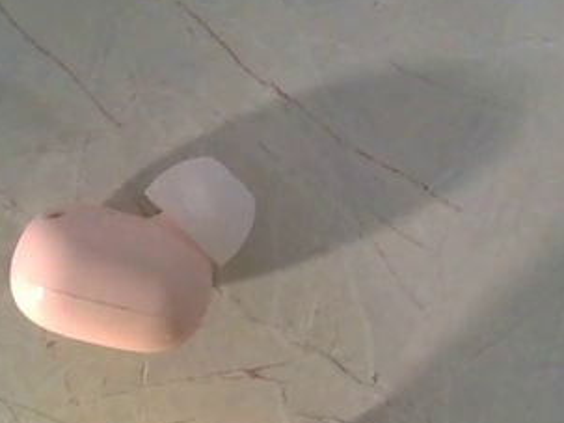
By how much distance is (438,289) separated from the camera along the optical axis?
0.322 ft

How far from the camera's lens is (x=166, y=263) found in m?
0.080

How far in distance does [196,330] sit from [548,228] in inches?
2.01

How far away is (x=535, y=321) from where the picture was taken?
0.336 ft

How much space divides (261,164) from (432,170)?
0.023 meters

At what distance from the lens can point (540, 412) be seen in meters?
0.105

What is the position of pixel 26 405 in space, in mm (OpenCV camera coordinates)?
(-31, 24, 89)

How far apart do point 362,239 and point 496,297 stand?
0.022 meters

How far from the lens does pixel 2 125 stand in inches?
3.29

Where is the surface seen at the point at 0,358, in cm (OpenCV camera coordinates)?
(-3.3, 1.8, 8.7)

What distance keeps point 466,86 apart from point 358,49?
1.5 cm

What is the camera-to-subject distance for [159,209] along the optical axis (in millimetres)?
88

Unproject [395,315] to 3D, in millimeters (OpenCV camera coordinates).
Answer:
(15, 14, 98)

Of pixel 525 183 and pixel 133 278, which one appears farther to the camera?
pixel 525 183

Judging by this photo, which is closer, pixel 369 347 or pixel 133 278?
pixel 133 278

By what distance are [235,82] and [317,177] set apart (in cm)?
1.5

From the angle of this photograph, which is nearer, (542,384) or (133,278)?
(133,278)

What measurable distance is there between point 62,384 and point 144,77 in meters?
0.038

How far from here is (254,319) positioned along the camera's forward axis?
0.093 m

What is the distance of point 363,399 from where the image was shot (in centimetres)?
9.9

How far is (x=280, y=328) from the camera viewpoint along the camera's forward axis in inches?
3.71
